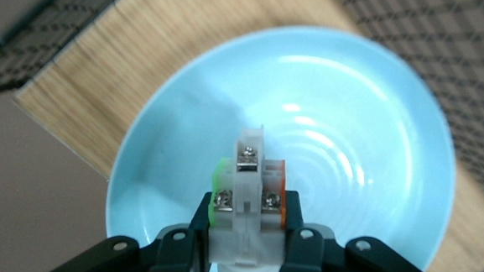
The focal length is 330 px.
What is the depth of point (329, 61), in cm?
16.8
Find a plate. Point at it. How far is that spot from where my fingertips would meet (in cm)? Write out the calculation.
Where the fingertips would meet: pixel (250, 222), depth ≈ 16.4 cm
Plate: pixel (356, 125), depth ≈ 18.2 cm
Ahead = object depth - fingertip depth = 18.2 - 16.4 = 1.8 cm
Right of the fingertips ≈ 5.8 cm
Down from the fingertips ≈ -4.8 cm
Straight-line distance = √(ahead² + right² + down²) = √(1.8² + 5.8² + (-4.8)²) = 7.7 cm
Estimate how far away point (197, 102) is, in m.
0.160
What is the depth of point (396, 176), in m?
0.195
